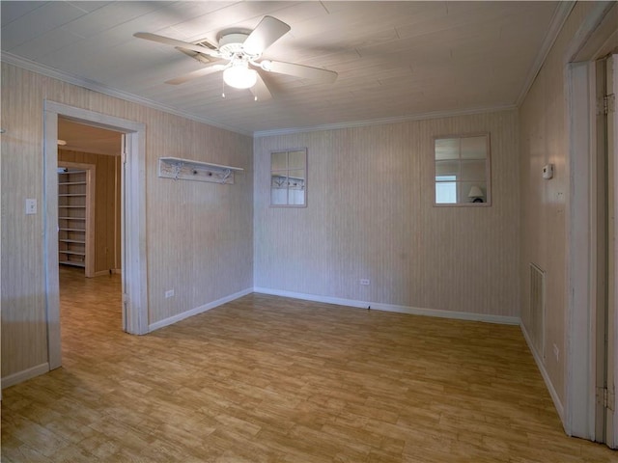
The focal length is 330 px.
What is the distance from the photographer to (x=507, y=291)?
3.85 m

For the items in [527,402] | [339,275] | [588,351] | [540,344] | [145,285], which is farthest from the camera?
[339,275]

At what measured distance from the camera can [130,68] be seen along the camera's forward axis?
2.76 m

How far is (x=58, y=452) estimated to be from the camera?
1.81 metres

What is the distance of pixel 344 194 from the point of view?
4.68 m

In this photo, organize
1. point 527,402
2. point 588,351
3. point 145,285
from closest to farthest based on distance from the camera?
point 588,351, point 527,402, point 145,285

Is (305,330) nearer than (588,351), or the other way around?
(588,351)

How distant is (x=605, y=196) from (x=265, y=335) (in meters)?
3.05

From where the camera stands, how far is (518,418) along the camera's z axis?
210cm

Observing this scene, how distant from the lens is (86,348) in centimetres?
320

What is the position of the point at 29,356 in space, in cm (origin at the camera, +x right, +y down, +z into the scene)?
(-224, 100, 263)

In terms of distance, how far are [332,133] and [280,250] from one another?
1936 millimetres

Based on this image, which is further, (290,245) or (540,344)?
(290,245)

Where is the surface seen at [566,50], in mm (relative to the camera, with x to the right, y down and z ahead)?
(1521, -1070, 1941)

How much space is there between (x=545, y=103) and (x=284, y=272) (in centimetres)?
381

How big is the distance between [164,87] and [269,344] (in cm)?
274

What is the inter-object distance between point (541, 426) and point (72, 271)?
849 cm

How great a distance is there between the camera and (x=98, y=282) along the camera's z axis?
20.7 feet

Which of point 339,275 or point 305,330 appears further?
point 339,275

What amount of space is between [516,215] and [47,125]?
4730 mm

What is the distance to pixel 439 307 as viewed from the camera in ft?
13.7

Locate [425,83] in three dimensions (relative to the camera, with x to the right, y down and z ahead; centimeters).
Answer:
(110, -140, 309)

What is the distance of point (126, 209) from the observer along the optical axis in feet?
11.5
